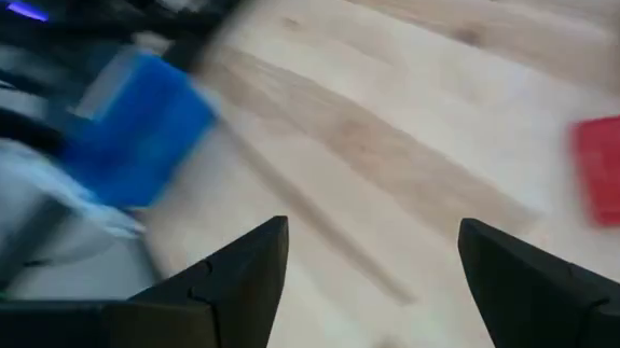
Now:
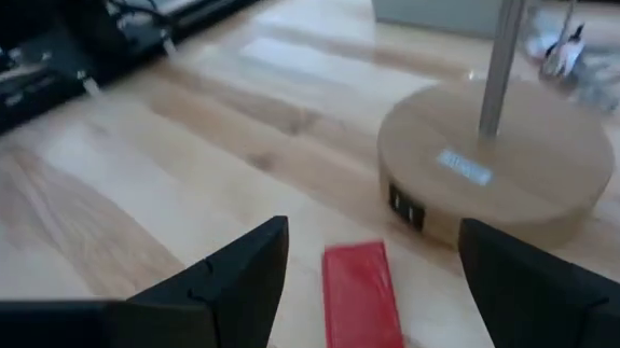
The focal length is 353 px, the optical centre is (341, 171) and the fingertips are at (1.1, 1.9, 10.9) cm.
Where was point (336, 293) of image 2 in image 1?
[595, 166]
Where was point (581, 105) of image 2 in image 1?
out of view
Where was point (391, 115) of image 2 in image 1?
out of view
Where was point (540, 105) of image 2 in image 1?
out of view
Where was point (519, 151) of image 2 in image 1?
out of view
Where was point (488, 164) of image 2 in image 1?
out of view
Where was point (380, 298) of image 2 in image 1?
out of view
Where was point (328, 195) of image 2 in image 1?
[556, 66]
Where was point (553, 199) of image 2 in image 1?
out of view
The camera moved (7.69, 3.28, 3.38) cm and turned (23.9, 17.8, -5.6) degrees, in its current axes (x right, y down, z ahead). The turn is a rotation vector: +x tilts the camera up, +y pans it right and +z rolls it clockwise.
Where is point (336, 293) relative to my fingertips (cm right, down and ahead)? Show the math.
Same point in image 1: (595, 166)
Lens distortion: small
With the camera's turn undone = (595, 166) rotated by (-23.9, -17.8, 5.6) degrees = (462, 330)
Disparity in x = 462 - 336 = 126 px
Pixels from centre = 462 - 341 = 121 px
Depth = (focal length · move right - pixels from centre · move ahead) / disparity = (353 · 7.69 - 121 · 3.38) / 126 = (2714.57 - 408.98) / 126 = 2305.59 / 126 = 18.3 cm
Right of the camera = (x - centre x) · depth / focal length = (336 - 341) · 18.3 / 353 = -0.3 cm
Down from the camera = (y - centre y) · depth / focal length = (293 - 171) · 18.3 / 353 = 6.3 cm
From the fingertips = (right, down, depth) - fingertips = (-0.3, 6.3, 18.3) - (1.1, 1.9, 10.9) = (-1.4, 4.4, 7.4) cm
Would the fingertips close on that exact spot? no
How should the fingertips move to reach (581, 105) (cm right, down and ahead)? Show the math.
Same point in image 1: out of view, so can't triangulate
Depth by eye ≈ 28.0 cm
Right of the camera ≈ 19.3 cm
Down from the camera ≈ -5.3 cm
From the fingertips = (right, down, depth) - fingertips = (19.3, -5.3, 28.0) - (1.1, 1.9, 10.9) = (18.2, -7.2, 17.1) cm
Would the fingertips close on that exact spot? no
